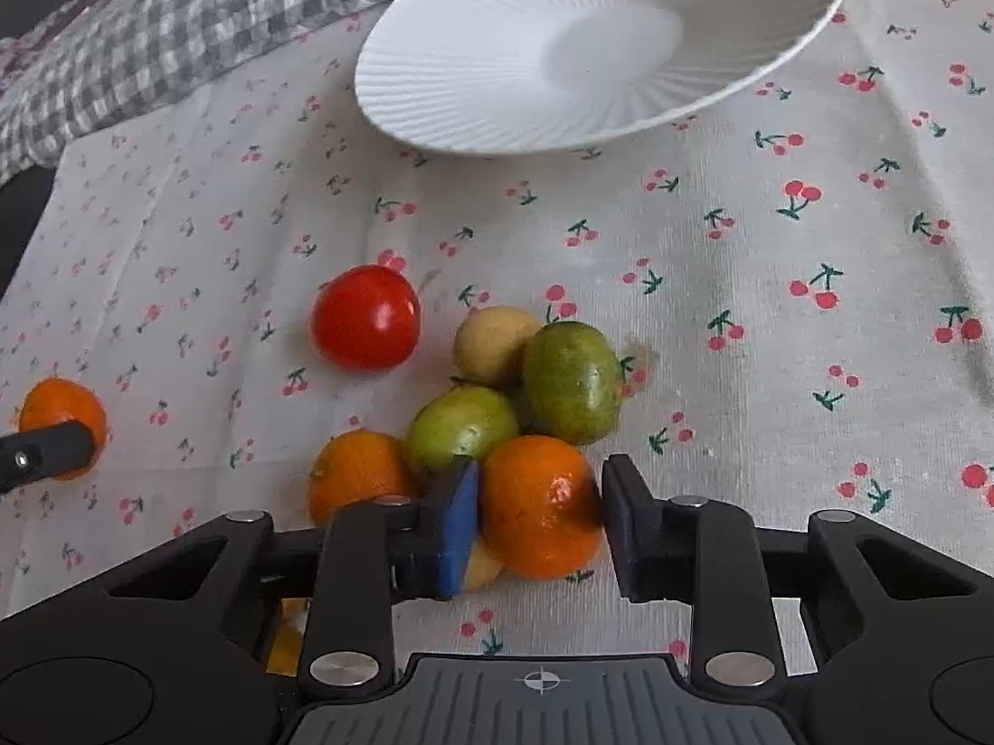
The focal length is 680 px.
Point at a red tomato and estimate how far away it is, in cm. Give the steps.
Location: (369, 315)
Endpoints: (365, 265), (365, 371)
Size in pixels = 371 − 265 = 106 px
Physical size ≈ 3.6 cm
Distance = focal length × physical size / size in pixels = 680 × 3.6 / 106 = 23.1 cm
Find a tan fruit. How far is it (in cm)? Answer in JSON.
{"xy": [489, 343], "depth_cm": 20.1}
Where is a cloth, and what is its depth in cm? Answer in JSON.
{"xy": [941, 282], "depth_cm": 17.5}
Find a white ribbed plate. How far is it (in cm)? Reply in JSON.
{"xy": [605, 13], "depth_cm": 30.7}
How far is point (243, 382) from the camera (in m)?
0.251
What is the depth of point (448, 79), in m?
0.285
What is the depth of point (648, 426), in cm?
18.5
